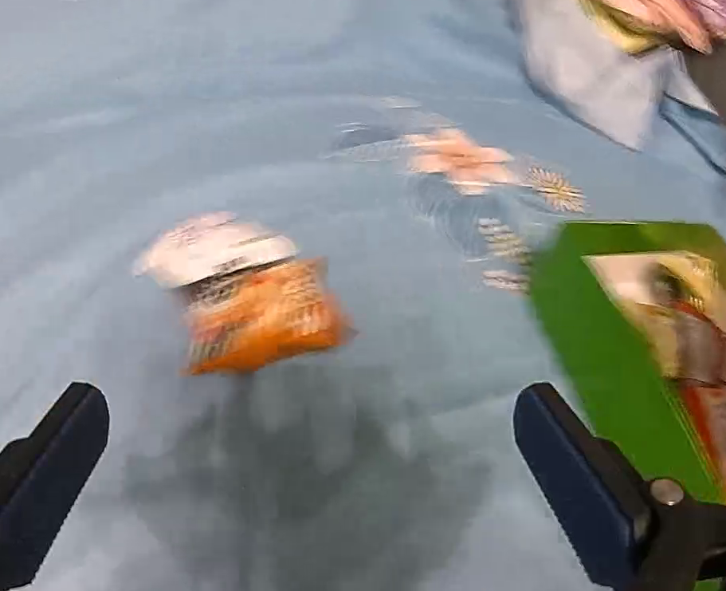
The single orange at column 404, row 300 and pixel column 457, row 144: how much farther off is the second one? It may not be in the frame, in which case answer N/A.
N/A
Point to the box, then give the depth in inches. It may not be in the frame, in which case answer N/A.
column 595, row 349, 10.9 inches
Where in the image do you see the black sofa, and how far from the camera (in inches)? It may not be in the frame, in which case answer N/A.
N/A
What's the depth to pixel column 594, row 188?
19.3 inches
